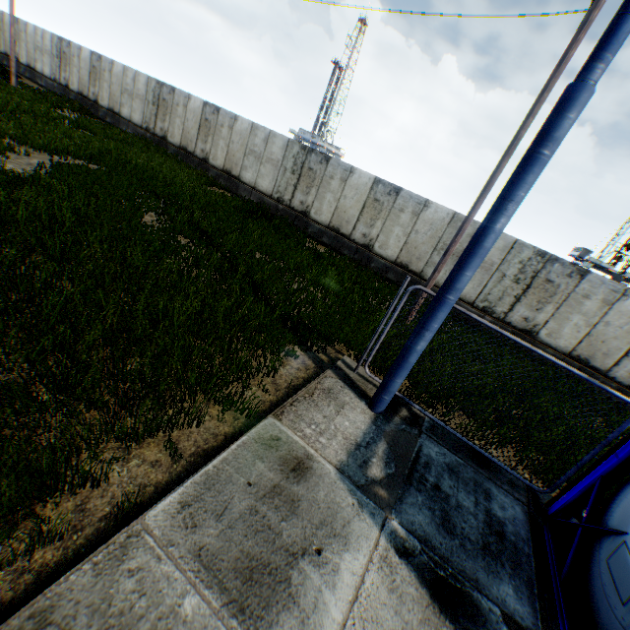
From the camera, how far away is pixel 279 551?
3.09 meters

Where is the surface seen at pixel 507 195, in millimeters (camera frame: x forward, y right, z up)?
(3961, 2420, 1504)

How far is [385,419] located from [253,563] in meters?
3.17

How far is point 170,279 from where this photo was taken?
6.36 m

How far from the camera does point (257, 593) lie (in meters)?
2.75

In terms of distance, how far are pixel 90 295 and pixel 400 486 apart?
5505 millimetres

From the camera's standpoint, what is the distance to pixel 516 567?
3971mm

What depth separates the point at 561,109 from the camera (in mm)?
3555

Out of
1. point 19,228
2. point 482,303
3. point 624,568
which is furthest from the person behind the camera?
point 482,303

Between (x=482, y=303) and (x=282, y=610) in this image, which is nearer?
(x=282, y=610)

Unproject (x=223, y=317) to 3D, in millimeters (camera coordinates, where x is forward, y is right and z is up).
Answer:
(6305, -1822, -49)

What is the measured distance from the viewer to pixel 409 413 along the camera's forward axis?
5.92 metres

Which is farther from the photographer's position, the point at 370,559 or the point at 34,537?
the point at 370,559

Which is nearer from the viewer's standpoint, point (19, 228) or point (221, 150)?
point (19, 228)

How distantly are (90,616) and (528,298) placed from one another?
45.5 ft

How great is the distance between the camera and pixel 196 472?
3631mm

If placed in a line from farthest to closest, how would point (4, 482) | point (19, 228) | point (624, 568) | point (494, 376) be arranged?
point (494, 376), point (19, 228), point (624, 568), point (4, 482)

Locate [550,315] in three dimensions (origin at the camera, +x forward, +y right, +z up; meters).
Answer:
(11.62, 8.70, -0.02)

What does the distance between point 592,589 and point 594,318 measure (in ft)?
34.0

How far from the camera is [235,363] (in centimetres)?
525

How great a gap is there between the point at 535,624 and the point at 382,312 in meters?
7.10

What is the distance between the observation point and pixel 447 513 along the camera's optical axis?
428 cm

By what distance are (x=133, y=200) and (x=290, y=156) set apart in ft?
26.2
